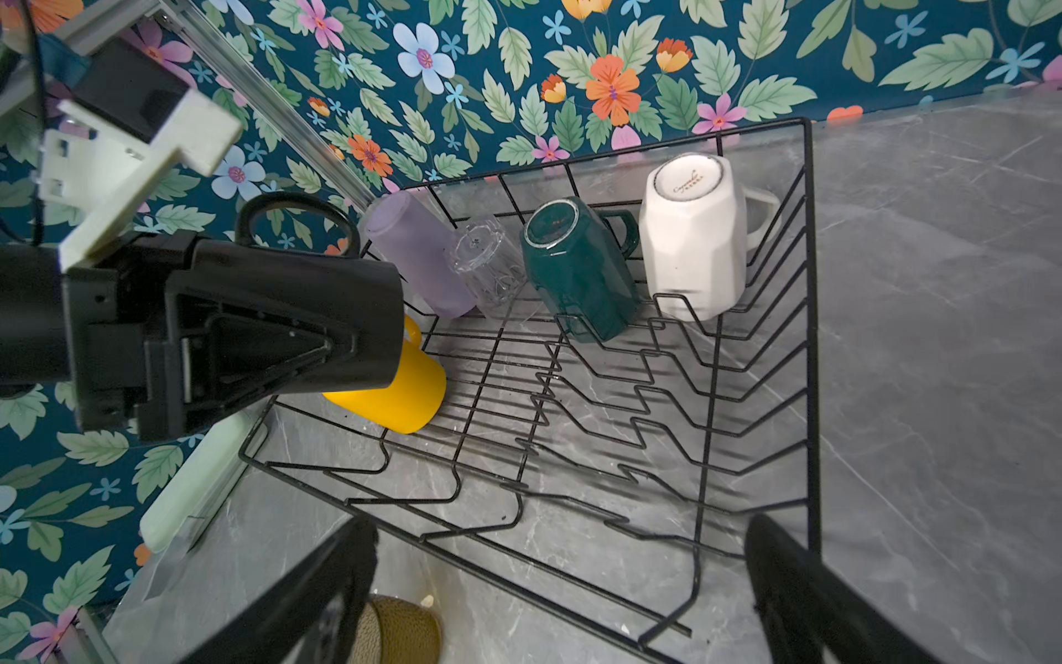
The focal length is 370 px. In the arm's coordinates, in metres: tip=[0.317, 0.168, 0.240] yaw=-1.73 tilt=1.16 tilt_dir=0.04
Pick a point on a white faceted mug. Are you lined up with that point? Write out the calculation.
White faceted mug: at (690, 242)
Where the gripper would land, going straight down: (688, 587)
Gap right in the image ~ 0.057 m
Gap up in the image ~ 0.178 m
Image right, in the arm's axes = (cos(yaw), sin(yaw)) = (cos(-1.73), sin(-1.73)) = (-0.159, -0.987)
Image up, in the arm's axes = (-sin(yaw), cos(yaw)) = (0.987, -0.159)
Move = gap right * image right + gap up * image up = 0.057 * (-0.159, -0.987) + 0.178 * (0.987, -0.159) = (0.167, -0.085) m
New position = tip + move = (0.317, 0.168) + (0.167, -0.085) = (0.484, 0.083) m
Length of the move = sqrt(0.167**2 + (-0.085)**2) = 0.187 m
Lined up (within 0.02 m)? 0.187 >= 0.02, so no
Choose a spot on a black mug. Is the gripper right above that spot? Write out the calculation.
Black mug: at (300, 272)
Where the gripper would land, going straight down: (688, 587)
Gap right in the image ~ -0.139 m
Gap up in the image ~ 0.122 m
Image right, in the arm's axes = (cos(yaw), sin(yaw)) = (cos(-1.73), sin(-1.73)) = (-0.159, -0.987)
Image up, in the arm's axes = (-sin(yaw), cos(yaw)) = (0.987, -0.159)
Move = gap right * image right + gap up * image up = -0.139 * (-0.159, -0.987) + 0.122 * (0.987, -0.159) = (0.143, 0.118) m
New position = tip + move = (0.317, 0.168) + (0.143, 0.118) = (0.460, 0.286) m
Length of the move = sqrt(0.143**2 + 0.118**2) = 0.185 m
Lined up (within 0.02 m)? 0.185 >= 0.02, so no
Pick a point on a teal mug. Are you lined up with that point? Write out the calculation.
Teal mug: at (579, 269)
Where the gripper would land, going straight down: (688, 587)
Gap right in the image ~ -0.023 m
Gap up in the image ~ 0.185 m
Image right, in the arm's axes = (cos(yaw), sin(yaw)) = (cos(-1.73), sin(-1.73)) = (-0.159, -0.987)
Image up, in the arm's axes = (-sin(yaw), cos(yaw)) = (0.987, -0.159)
Move = gap right * image right + gap up * image up = -0.023 * (-0.159, -0.987) + 0.185 * (0.987, -0.159) = (0.186, -0.007) m
New position = tip + move = (0.317, 0.168) + (0.186, -0.007) = (0.503, 0.161) m
Length of the move = sqrt(0.186**2 + (-0.007)**2) = 0.186 m
Lined up (within 0.02 m)? 0.186 >= 0.02, so no
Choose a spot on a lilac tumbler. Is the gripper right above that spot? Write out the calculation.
Lilac tumbler: at (413, 253)
Where the gripper would land, going straight down: (688, 587)
Gap right in the image ~ -0.199 m
Gap up in the image ~ 0.271 m
Image right, in the arm's axes = (cos(yaw), sin(yaw)) = (cos(-1.73), sin(-1.73)) = (-0.159, -0.987)
Image up, in the arm's axes = (-sin(yaw), cos(yaw)) = (0.987, -0.159)
Move = gap right * image right + gap up * image up = -0.199 * (-0.159, -0.987) + 0.271 * (0.987, -0.159) = (0.299, 0.153) m
New position = tip + move = (0.317, 0.168) + (0.299, 0.153) = (0.616, 0.321) m
Length of the move = sqrt(0.299**2 + 0.153**2) = 0.336 m
Lined up (within 0.02 m)? 0.336 >= 0.02, so no
